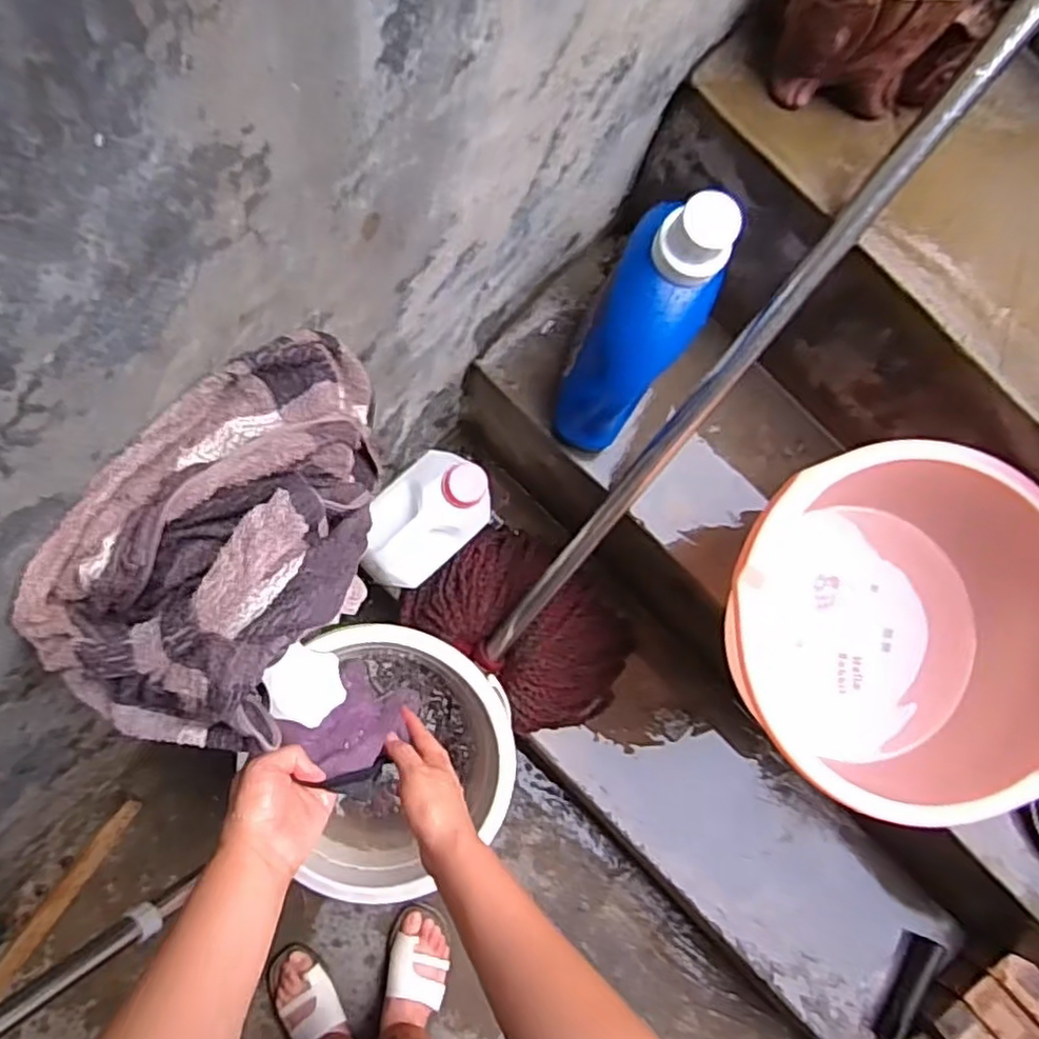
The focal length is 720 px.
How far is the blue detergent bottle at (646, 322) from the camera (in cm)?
68.7
